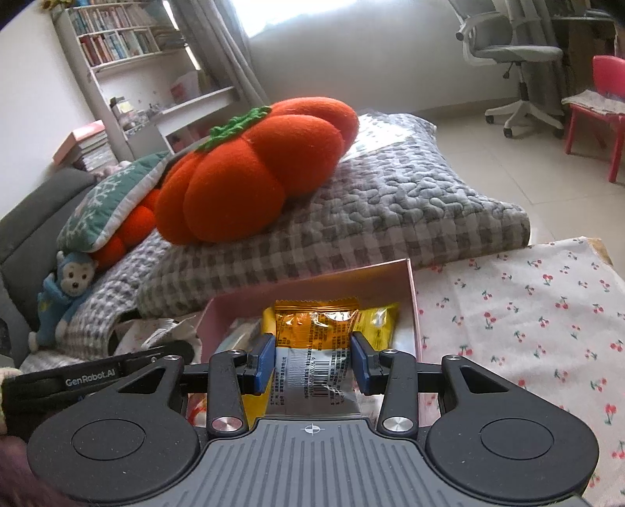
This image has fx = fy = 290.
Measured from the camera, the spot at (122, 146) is 120 centimeters away.
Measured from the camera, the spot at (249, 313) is 36 centimeters away.
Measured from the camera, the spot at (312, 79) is 173 centimeters away.
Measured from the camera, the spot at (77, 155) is 88 centimeters away.
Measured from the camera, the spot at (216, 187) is 34 centimeters away.
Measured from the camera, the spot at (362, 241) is 34 centimeters away.
